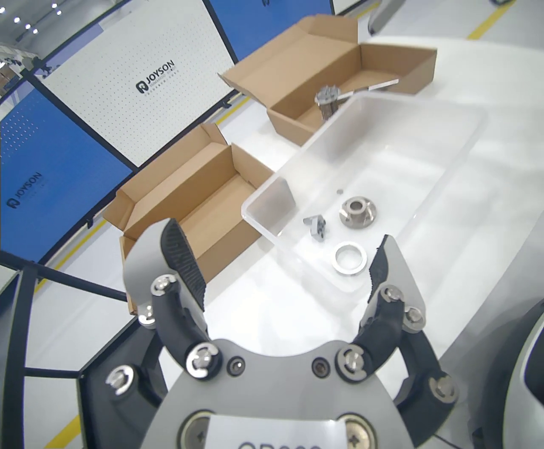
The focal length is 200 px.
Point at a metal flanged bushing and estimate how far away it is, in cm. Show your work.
Position in the image: (358, 212)
Opposite edges: (357, 196), (357, 228)
Size in the image = 228 - 196 = 32 px
True size ~ 4.9 cm
Distance = focal length * true size / size in the image = 200 * 4.9 / 32 = 30.6 cm
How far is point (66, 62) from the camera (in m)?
1.25
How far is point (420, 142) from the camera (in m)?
0.33
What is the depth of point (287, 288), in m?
0.30
